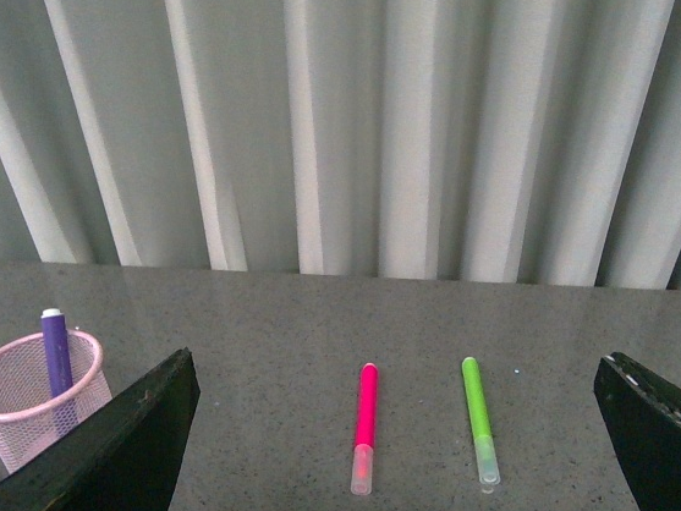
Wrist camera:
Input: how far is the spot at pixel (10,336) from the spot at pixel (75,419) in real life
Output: Around 0.297 m, point to point.
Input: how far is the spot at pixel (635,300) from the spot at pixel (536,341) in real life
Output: Around 0.172 m, point to point.
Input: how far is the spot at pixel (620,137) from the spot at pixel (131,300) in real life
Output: Around 0.598 m, point to point.
